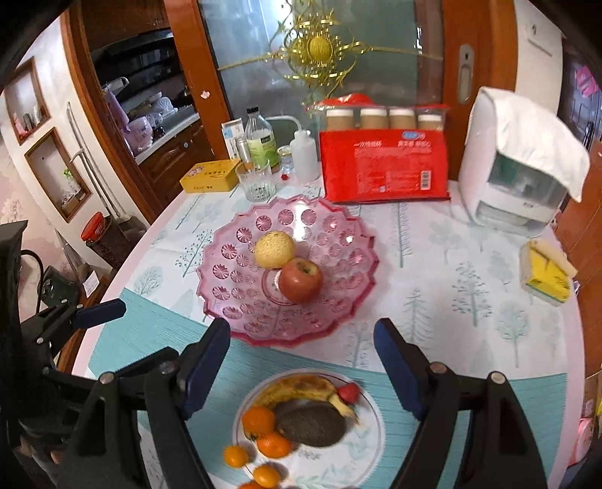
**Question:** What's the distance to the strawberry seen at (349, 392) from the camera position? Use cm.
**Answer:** 24.0 centimeters or so.

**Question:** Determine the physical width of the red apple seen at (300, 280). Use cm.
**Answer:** Approximately 6.4 centimeters.

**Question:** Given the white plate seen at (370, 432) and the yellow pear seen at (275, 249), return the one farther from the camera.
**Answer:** The yellow pear, I'd say.

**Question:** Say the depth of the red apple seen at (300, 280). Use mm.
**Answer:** The depth is 320 millimeters.

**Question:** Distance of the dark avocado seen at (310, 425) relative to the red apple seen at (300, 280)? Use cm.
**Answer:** Somewhere around 19.2 centimeters.

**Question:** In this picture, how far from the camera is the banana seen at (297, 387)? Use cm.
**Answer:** Roughly 25.0 centimeters.

